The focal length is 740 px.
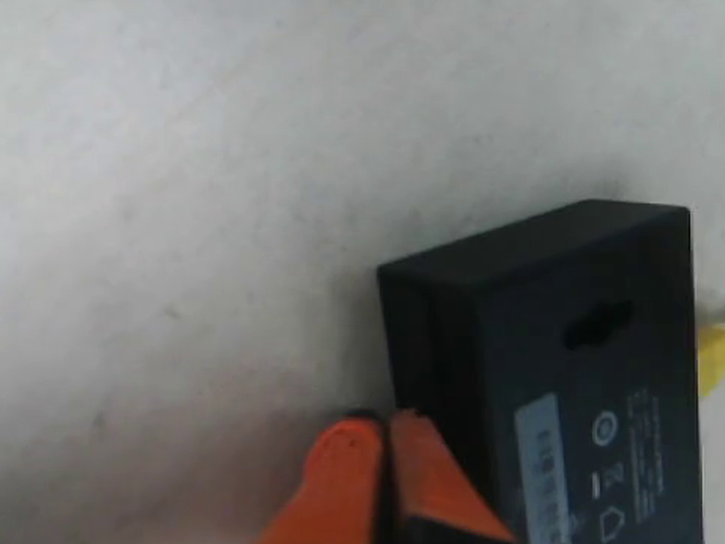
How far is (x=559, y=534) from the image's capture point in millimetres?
122

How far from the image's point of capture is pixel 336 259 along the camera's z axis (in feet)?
0.410

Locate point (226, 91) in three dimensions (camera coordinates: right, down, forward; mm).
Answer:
(-20, -27, 110)

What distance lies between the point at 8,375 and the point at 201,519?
0.037 meters

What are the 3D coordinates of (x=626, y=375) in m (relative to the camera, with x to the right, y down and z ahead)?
(0.046, 0.018, 0.128)

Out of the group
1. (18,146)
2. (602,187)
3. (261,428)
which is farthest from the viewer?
(602,187)

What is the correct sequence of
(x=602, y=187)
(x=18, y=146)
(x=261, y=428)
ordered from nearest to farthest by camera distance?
(x=18, y=146) < (x=261, y=428) < (x=602, y=187)

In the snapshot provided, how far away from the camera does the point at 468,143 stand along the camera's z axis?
0.454ft

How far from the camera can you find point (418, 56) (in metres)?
0.129

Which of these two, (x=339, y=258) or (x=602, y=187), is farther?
(x=602, y=187)

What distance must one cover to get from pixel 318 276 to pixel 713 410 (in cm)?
13.2

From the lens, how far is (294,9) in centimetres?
11.5

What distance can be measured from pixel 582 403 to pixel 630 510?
0.086ft

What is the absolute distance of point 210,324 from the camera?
0.113m

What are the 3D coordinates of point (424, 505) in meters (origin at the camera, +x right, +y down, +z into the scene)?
(0.007, 0.027, 0.087)

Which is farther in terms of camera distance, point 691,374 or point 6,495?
point 691,374

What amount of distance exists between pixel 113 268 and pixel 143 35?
32 mm

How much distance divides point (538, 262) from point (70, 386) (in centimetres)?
7.0

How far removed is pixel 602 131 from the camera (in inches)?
6.29

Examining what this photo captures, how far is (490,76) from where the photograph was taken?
0.457ft

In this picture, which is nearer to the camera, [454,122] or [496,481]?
[496,481]

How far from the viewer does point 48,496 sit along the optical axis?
0.339 feet

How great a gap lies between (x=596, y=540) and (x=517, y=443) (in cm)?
2.9
